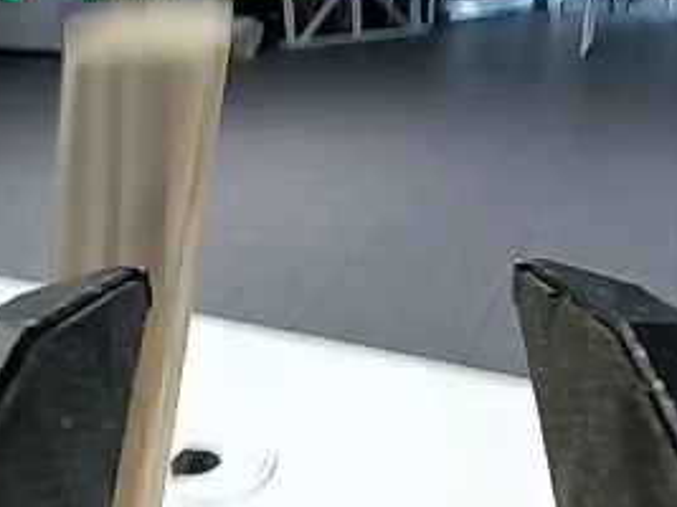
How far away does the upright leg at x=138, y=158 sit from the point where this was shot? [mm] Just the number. 113
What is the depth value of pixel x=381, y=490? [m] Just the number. 0.378
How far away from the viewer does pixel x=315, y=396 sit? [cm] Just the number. 45.4
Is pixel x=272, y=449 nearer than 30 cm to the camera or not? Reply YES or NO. NO
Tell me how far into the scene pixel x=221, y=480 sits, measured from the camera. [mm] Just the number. 385
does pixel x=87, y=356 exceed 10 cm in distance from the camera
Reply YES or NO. NO
